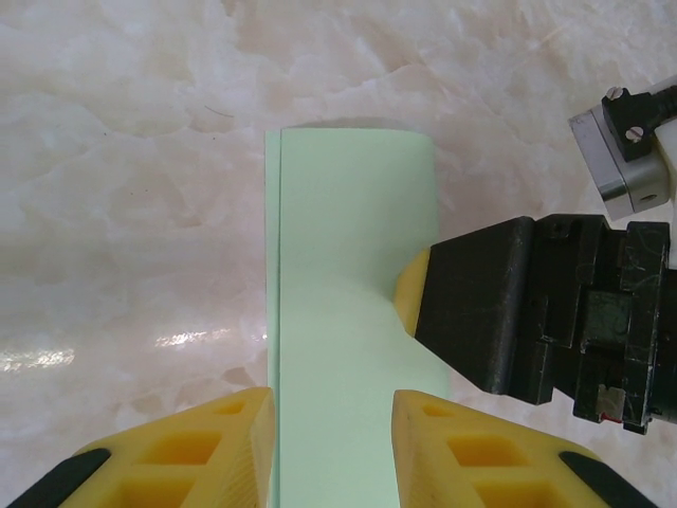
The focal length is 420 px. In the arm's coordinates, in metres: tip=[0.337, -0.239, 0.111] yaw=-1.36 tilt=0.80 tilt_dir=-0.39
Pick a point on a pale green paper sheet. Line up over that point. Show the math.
Pale green paper sheet: at (351, 191)
Where the gripper would land: (217, 373)
Error right in the image ≈ 0.065 m
Error up in the image ≈ 0.092 m
Image right, in the arm's axes = (cos(yaw), sin(yaw)) = (cos(-1.36), sin(-1.36)) = (0.209, -0.978)
Image up, in the arm's axes = (-sin(yaw), cos(yaw)) = (0.978, 0.209)
Move = error right × image right + error up × image up = 0.065 × (0.209, -0.978) + 0.092 × (0.978, 0.209) = (0.104, -0.044) m
Target = tip + move = (0.337, -0.239) + (0.104, -0.044) = (0.441, -0.283) m
Length of the move = √(0.104² + (-0.044)²) = 0.113 m
Lined up before the move (within 0.02 m)? 0.113 ≥ 0.02, so no
